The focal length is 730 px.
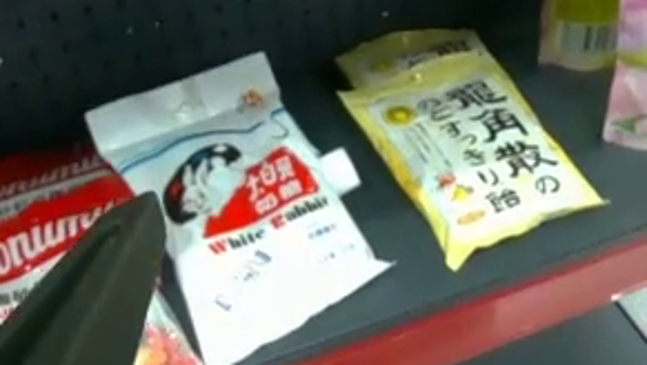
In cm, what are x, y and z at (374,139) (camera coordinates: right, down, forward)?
(4.0, -3.2, 56.9)

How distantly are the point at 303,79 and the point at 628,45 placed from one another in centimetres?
27.3

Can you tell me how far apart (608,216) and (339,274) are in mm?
208

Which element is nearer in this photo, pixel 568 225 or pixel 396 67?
pixel 568 225

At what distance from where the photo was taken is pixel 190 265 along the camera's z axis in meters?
0.479

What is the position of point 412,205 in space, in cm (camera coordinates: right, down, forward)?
(6.6, 1.8, 53.8)

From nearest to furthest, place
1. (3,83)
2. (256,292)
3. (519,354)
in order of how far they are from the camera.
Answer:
(256,292) → (3,83) → (519,354)

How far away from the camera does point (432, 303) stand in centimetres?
48.0

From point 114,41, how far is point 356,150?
20.7 cm

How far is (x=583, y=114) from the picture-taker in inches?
23.82

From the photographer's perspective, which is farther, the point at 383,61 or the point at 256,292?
the point at 383,61

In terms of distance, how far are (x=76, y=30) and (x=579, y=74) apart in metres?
0.417

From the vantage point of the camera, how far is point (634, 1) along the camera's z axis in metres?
0.500

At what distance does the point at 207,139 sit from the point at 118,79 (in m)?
0.127

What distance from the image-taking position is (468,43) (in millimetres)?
662

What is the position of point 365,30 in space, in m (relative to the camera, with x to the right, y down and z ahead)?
(0.039, -0.135, 0.672)

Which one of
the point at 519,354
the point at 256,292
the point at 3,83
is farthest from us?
the point at 519,354

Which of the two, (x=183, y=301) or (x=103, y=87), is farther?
(x=103, y=87)

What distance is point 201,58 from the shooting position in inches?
25.00

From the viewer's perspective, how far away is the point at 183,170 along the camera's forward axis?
1.698 ft

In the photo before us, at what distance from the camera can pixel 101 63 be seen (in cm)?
60.9

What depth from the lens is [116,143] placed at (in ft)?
1.764

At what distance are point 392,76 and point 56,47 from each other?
10.33 inches
